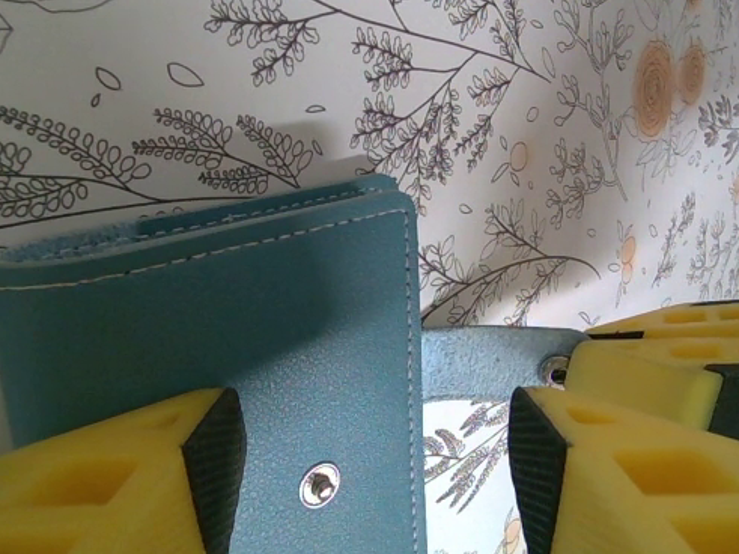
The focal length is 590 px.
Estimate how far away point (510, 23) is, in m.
0.16
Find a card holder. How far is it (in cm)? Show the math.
Pixel: (279, 300)
Edge pixels: (4, 386), (420, 366)
Size in the image = sqrt((420 - 4)^2 + (386 - 366)^2) = 416 px
Real size ≈ 7.7 cm
Depth = focal length * real size / size in the image = 590 * 7.7 / 416 = 10.9 cm
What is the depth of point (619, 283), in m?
0.24
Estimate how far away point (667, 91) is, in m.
0.24
